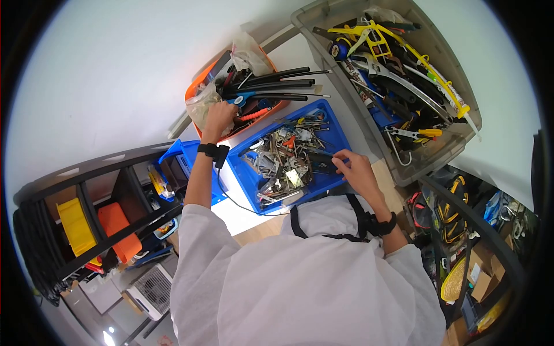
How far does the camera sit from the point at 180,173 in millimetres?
721

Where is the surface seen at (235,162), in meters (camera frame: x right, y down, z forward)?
(-0.160, -0.049, 0.714)

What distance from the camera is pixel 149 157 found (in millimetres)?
919

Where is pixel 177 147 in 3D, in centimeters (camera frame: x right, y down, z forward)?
(-41.4, -11.6, 66.8)

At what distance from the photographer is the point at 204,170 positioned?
0.42 metres

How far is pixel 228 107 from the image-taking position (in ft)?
1.54

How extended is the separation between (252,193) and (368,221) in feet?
1.56

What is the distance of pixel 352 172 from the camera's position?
1.236 ft

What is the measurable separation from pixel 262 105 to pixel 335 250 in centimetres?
45.7

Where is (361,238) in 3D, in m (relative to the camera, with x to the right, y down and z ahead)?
(0.227, 0.167, 0.403)

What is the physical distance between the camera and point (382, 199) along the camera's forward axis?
0.35 meters

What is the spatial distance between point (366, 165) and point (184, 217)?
1.433ft

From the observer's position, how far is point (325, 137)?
62.6 centimetres

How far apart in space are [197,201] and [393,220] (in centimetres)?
46.6

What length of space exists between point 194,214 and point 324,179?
0.49m

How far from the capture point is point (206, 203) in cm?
41.5

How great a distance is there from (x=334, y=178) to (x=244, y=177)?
0.37 m

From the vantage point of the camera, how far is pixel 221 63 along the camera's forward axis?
0.50m
